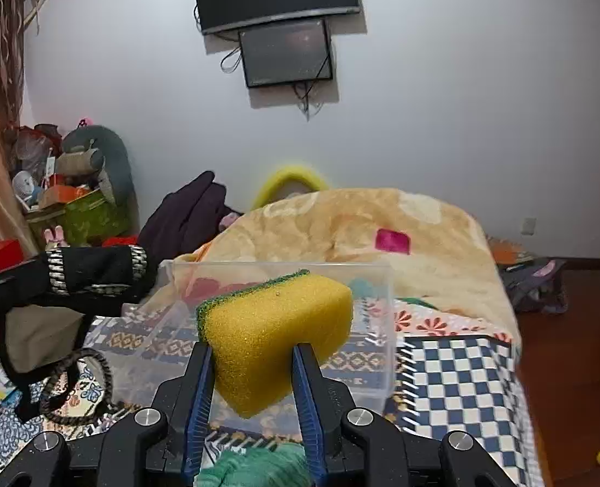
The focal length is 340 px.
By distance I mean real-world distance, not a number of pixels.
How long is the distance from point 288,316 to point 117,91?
6.354 ft

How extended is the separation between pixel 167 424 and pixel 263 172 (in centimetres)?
164.2

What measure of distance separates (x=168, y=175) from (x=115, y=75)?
0.675 m

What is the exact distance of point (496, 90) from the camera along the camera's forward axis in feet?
4.245

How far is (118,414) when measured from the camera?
0.257m

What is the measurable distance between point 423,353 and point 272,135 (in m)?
1.433

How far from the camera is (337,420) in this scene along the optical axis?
0.249 ft

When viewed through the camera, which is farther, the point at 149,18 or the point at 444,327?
the point at 149,18

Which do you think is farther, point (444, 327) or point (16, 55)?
point (16, 55)

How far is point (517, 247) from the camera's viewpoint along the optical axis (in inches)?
55.44

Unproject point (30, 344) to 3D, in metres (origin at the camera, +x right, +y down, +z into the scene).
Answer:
(-0.143, 0.052, 0.132)

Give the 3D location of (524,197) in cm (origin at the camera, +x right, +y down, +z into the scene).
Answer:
(119.9, -26.7, 148.5)

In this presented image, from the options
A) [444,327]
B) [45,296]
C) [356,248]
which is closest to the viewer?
[45,296]

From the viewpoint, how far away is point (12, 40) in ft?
4.099

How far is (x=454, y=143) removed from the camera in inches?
57.13

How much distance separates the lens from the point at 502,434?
20.5 cm

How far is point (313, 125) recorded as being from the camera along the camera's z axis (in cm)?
152.4

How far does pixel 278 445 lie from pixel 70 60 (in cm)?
222.4

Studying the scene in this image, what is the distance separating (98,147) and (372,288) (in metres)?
1.765

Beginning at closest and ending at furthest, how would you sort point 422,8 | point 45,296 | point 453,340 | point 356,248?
point 45,296
point 453,340
point 356,248
point 422,8

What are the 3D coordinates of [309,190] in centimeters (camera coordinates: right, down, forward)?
(5.1, -25.9, 164.6)

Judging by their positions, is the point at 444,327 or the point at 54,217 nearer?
the point at 444,327

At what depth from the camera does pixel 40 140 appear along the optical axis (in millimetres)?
1490
